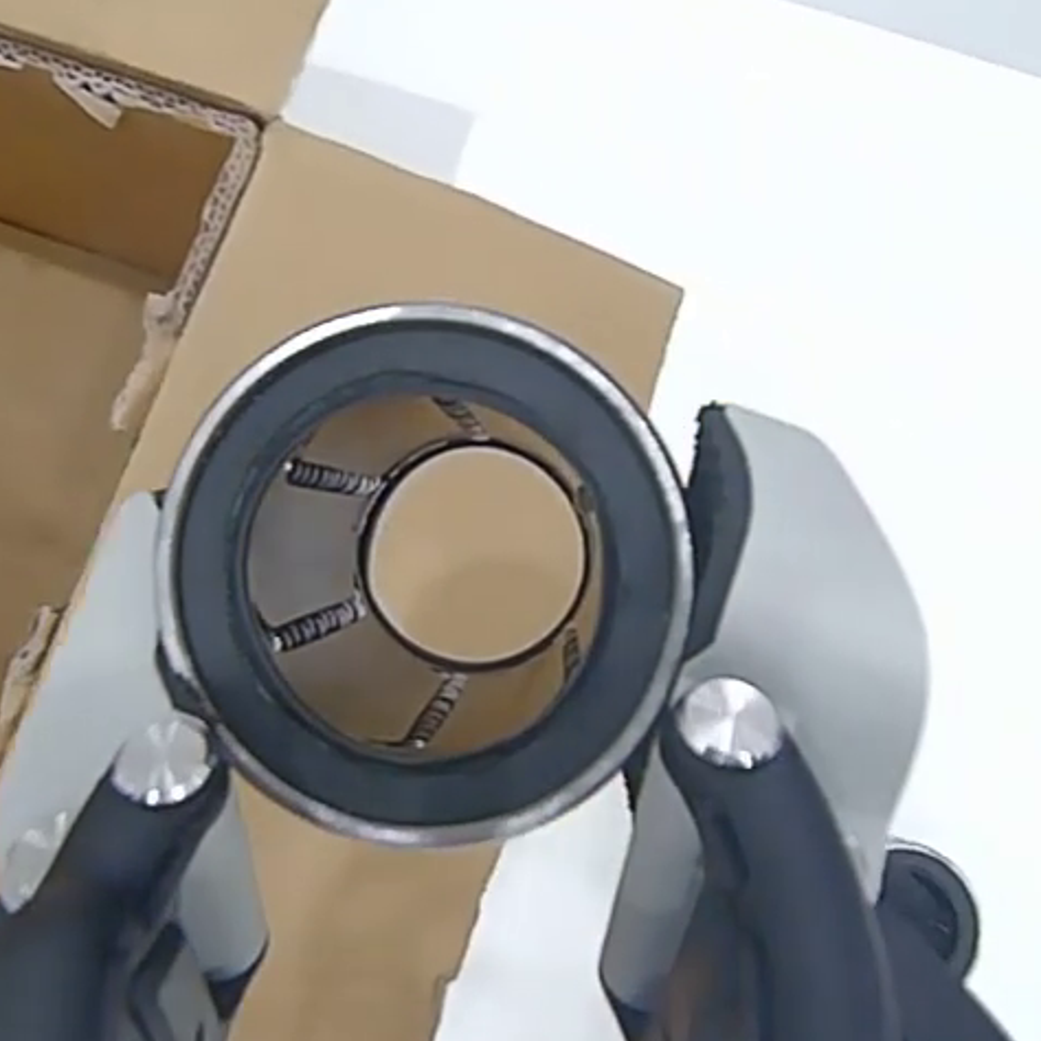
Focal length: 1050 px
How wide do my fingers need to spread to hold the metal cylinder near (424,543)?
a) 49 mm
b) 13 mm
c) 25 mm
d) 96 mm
a) 49 mm

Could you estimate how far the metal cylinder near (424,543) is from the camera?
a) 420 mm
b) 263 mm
b) 263 mm

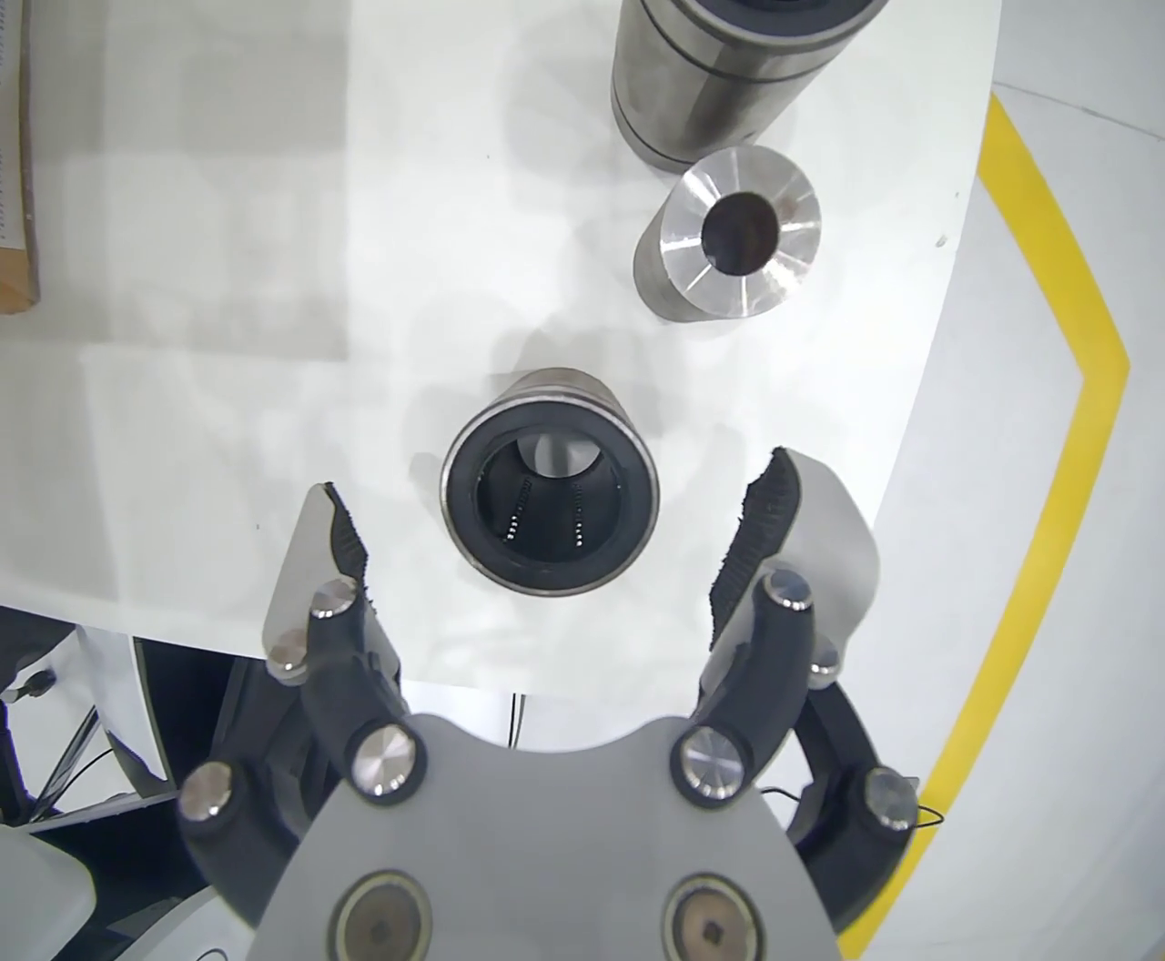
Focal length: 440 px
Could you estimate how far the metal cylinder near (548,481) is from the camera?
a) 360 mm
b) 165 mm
b) 165 mm

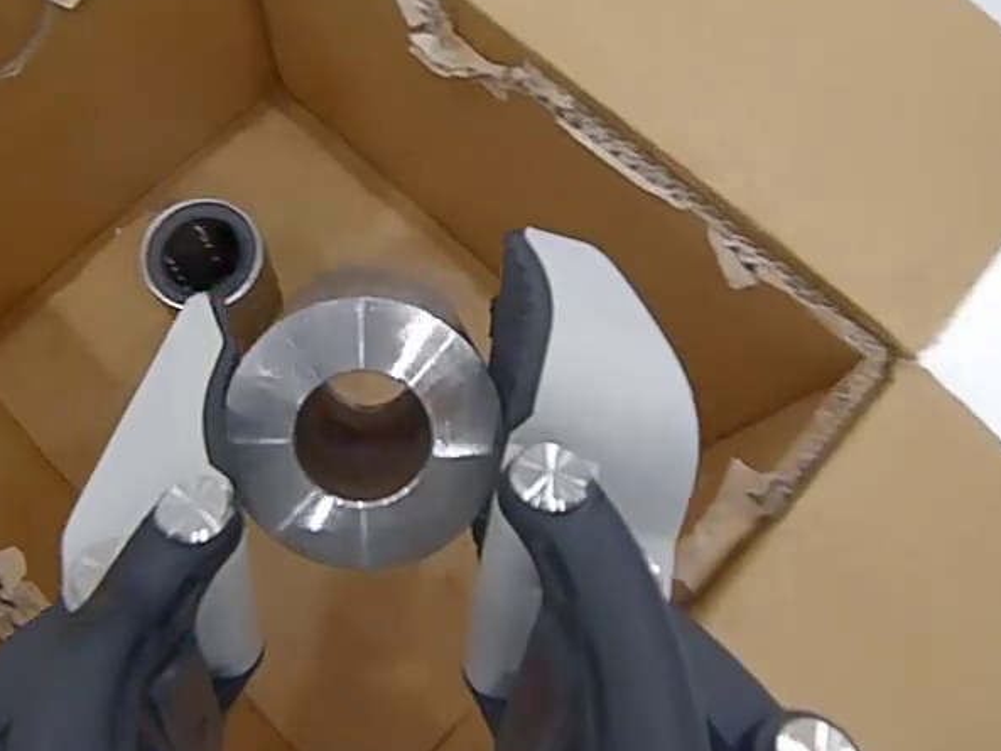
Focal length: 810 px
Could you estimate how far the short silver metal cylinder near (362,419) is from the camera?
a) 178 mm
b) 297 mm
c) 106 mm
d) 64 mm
c) 106 mm

